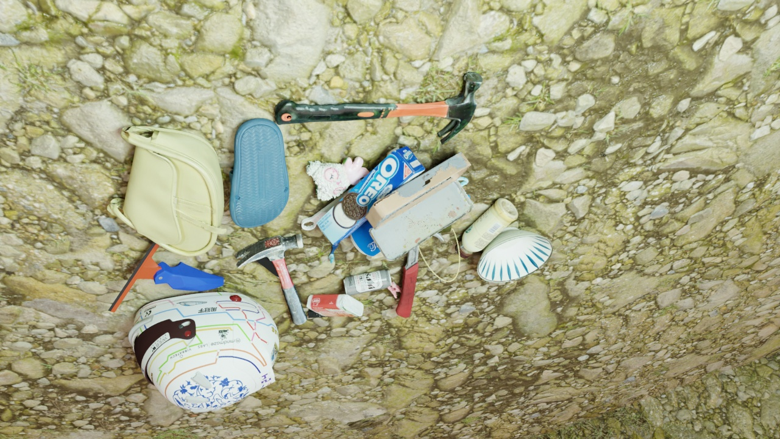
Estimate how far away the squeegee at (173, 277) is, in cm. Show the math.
Edge pixels: (109, 308), (224, 281)
Physical size ~ 23.7 cm
Apparent size = sqrt((224 - 109)**2 + (308 - 281)**2) = 118 px
Focal length ~ 560 px
Depth = focal length * physical size / apparent size = 560 * 23.7 / 118 = 112.5 cm
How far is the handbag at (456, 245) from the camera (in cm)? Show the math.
Edge pixels: (452, 226), (445, 283)
Physical size ~ 11.3 cm
Apparent size = sqrt((452 - 445)**2 + (283 - 226)**2) = 57 px
Depth = focal length * physical size / apparent size = 560 * 11.3 / 57 = 111.0 cm
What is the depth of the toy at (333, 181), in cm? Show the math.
Edge pixels: (314, 182), (363, 161)
Physical size ~ 9.7 cm
Apparent size = sqrt((363 - 314)**2 + (182 - 161)**2) = 53 px
Depth = focal length * physical size / apparent size = 560 * 9.7 / 53 = 102.5 cm
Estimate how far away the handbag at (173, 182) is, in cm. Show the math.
Edge pixels: (174, 129), (175, 253)
Physical size ~ 20.5 cm
Apparent size = sqrt((175 - 174)**2 + (253 - 129)**2) = 124 px
Depth = focal length * physical size / apparent size = 560 * 20.5 / 124 = 92.6 cm
